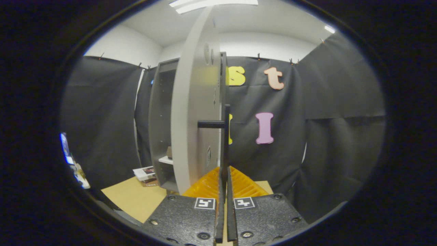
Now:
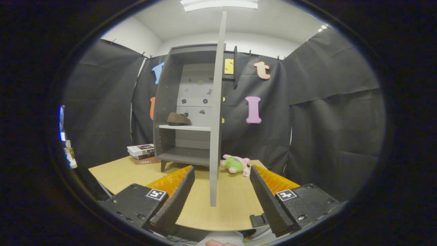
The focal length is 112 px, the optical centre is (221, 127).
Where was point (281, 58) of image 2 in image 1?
[294, 61]
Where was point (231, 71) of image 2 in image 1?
[239, 82]
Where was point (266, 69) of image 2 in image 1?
[279, 77]
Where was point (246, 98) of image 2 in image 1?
[256, 115]
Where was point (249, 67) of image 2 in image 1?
[259, 76]
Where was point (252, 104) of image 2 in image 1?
[263, 122]
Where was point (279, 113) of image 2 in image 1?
[293, 129]
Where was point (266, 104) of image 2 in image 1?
[279, 119]
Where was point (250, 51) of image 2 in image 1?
[258, 55]
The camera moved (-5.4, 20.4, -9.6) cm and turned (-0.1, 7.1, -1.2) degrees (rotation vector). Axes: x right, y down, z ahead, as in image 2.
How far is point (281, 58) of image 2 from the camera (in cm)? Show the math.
In image 1: (294, 61)
Lens distortion: too large to triangulate
Depth by eye ≈ 107.6 cm
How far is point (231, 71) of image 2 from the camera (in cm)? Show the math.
In image 1: (239, 82)
Lens distortion: too large to triangulate
Depth by eye ≈ 104.5 cm
